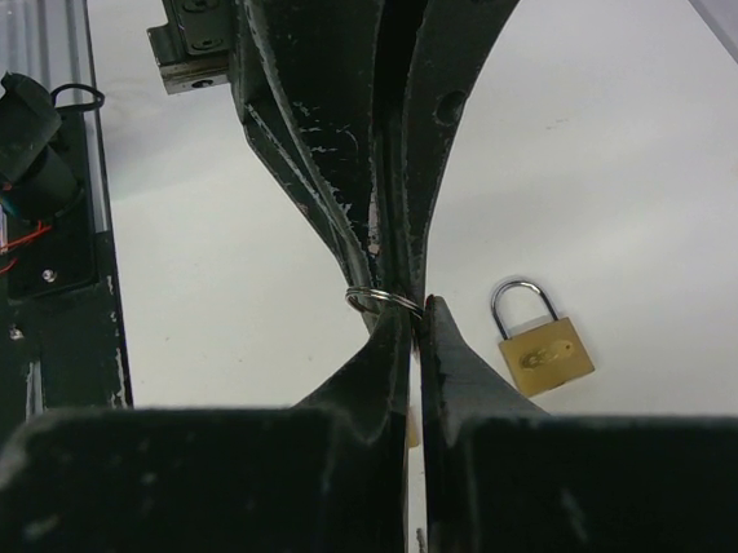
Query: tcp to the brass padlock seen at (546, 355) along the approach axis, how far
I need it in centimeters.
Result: about 14.1 cm
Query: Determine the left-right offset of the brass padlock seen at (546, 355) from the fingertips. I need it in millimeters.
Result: 104 mm right
